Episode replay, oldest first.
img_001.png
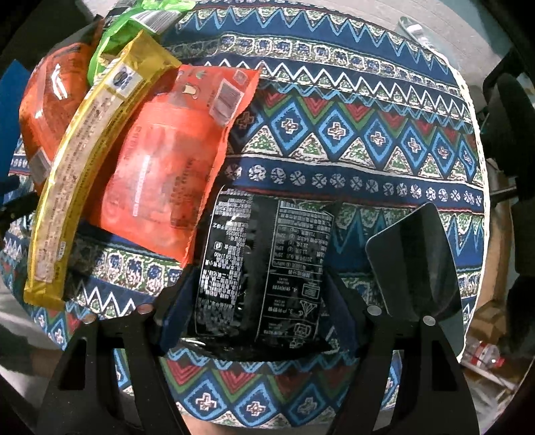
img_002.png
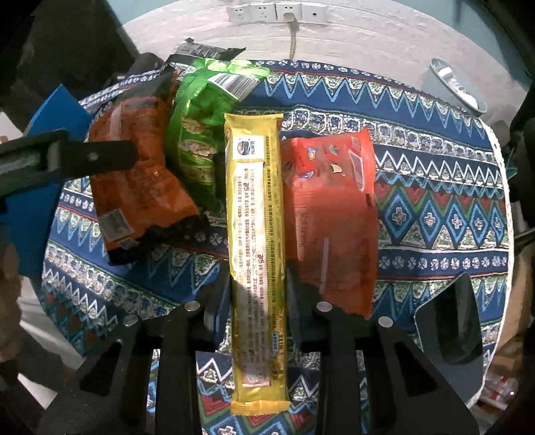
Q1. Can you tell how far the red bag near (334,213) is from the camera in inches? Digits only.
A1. 5.1

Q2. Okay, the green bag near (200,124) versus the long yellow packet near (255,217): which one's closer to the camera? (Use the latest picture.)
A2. long yellow packet

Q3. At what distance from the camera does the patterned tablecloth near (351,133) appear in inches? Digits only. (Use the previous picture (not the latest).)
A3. 5.3

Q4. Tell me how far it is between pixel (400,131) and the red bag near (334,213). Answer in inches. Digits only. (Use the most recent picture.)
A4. 5.2

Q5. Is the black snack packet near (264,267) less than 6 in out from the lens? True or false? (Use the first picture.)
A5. true

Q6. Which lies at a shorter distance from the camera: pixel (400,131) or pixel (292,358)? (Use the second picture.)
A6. pixel (292,358)

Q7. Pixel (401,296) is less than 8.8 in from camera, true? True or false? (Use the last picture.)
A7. true

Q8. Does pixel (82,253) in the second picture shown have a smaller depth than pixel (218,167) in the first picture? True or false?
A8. false

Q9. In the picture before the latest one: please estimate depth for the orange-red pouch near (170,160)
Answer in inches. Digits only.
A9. 4.1

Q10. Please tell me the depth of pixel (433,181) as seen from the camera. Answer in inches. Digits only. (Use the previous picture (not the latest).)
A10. 4.9

